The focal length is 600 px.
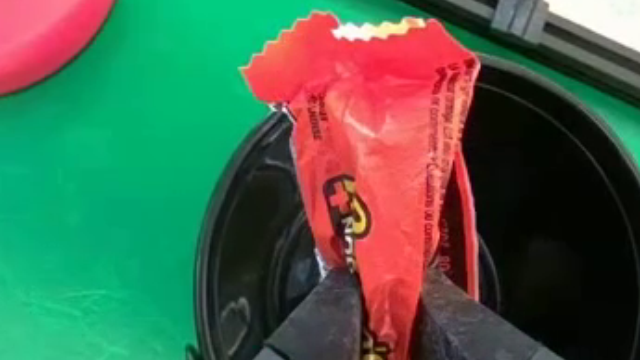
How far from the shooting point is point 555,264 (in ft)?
0.748

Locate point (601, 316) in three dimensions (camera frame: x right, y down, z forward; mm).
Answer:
(97, 47, 202)

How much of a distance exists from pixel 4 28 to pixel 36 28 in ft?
0.047

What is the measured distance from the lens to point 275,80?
0.094m

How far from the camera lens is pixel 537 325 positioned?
0.230 m

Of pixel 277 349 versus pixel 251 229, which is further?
pixel 251 229

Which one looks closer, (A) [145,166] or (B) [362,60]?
(B) [362,60]

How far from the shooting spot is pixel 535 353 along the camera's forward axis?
71mm

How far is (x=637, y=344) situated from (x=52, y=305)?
0.806 ft

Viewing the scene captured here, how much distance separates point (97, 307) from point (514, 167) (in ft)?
0.648

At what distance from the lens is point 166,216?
0.295 meters

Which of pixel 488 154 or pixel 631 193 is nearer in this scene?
pixel 631 193

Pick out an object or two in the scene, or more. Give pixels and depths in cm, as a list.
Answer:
- black bucket (592,242): 21.1 cm
- orange-red candy (381,188): 8.5 cm

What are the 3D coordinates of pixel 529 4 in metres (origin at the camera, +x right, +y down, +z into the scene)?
(0.104, -0.086, 0.297)

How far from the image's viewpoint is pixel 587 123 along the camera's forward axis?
192 mm

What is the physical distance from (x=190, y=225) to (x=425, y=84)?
227 millimetres

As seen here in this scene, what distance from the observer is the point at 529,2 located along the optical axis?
29.7cm

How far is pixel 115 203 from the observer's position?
0.296m
